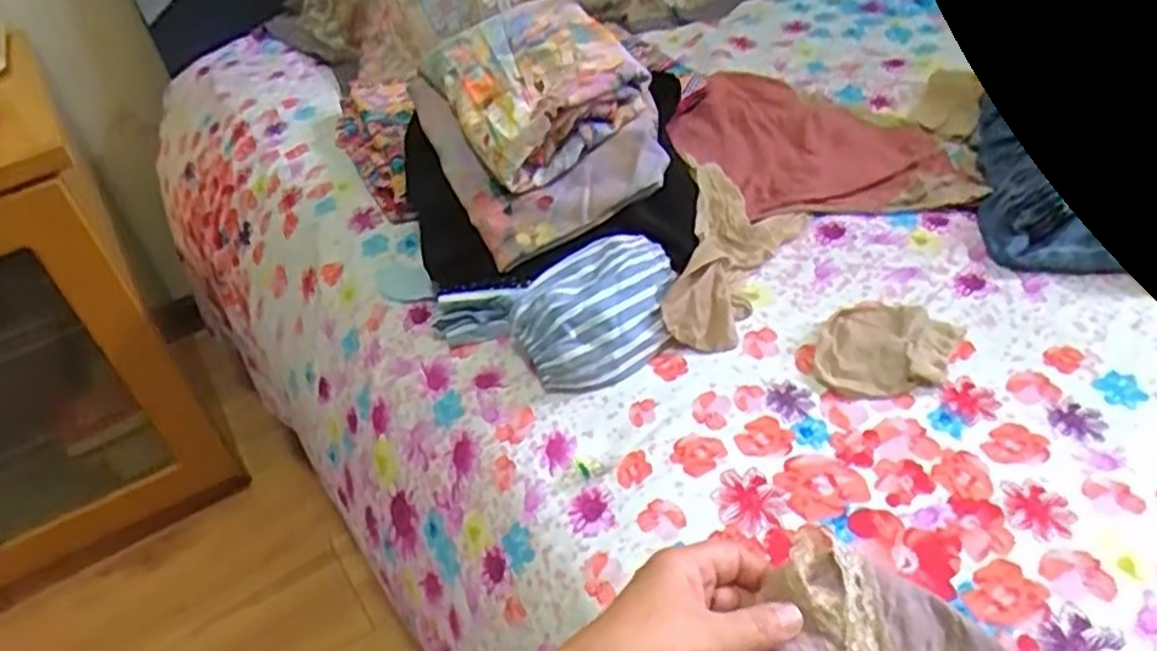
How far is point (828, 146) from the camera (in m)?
0.715
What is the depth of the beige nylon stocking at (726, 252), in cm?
63.5
